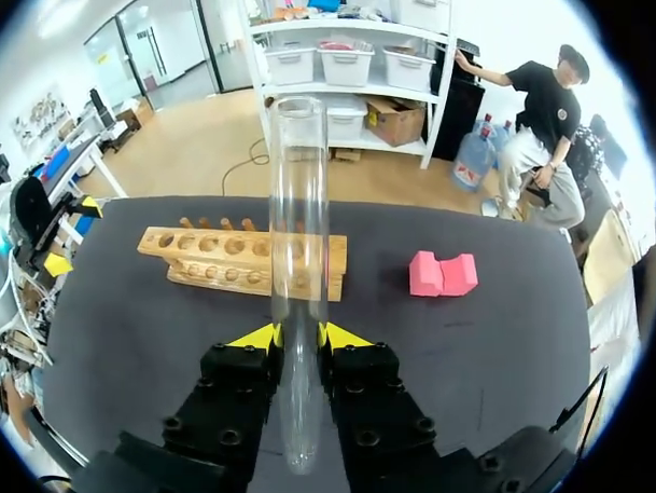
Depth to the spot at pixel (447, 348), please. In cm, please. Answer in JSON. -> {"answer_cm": 23.0}
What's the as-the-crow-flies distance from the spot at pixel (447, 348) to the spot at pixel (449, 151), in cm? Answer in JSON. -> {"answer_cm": 175.0}
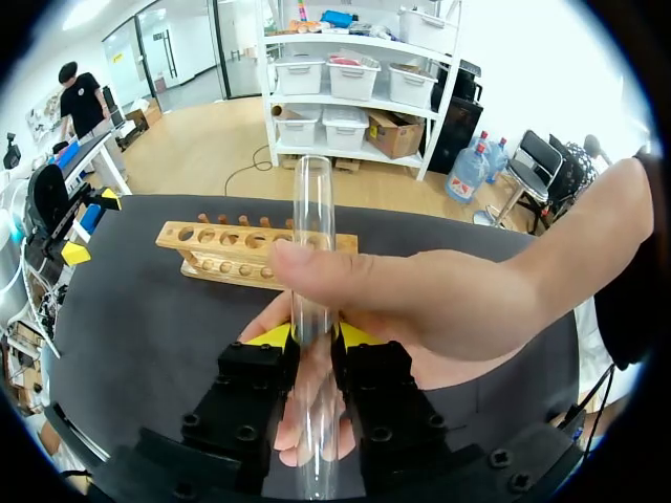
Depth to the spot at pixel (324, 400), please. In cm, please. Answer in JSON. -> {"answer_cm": 8.6}
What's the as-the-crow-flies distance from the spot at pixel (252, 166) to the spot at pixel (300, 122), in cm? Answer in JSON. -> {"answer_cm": 58.6}
